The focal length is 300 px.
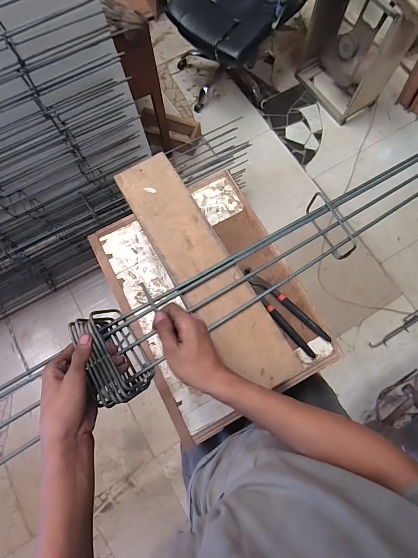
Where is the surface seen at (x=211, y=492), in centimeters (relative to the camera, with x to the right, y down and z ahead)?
(0.5, 32.4, 45.0)

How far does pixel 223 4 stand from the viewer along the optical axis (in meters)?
1.545

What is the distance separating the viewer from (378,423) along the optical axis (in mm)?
1363

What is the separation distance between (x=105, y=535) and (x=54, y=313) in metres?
1.042

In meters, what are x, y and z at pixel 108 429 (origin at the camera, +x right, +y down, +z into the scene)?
(-0.443, 0.658, 1.299)

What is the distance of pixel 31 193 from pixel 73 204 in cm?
18.9

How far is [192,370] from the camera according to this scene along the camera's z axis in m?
0.354

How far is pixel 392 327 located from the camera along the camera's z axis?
150.0cm

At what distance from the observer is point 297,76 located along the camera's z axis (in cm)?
194.7

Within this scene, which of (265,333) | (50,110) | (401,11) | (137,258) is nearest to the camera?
(265,333)

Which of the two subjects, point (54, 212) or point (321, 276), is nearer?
point (54, 212)

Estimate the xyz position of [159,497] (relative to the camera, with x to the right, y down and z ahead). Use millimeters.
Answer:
(-236, 1036, 1403)

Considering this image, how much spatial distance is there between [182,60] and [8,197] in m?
1.548

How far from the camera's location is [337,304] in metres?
1.543

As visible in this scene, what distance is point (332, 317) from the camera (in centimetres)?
152.6

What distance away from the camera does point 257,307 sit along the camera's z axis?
0.472m

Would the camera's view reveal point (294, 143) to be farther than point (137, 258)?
Yes

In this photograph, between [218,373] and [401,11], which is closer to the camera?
[218,373]

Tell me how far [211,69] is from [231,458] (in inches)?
88.08

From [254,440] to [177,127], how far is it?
1750mm

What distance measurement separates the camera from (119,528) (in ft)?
4.324

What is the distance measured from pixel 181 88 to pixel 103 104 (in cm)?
110.3

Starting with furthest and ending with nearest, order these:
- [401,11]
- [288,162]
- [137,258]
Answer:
[288,162]
[401,11]
[137,258]
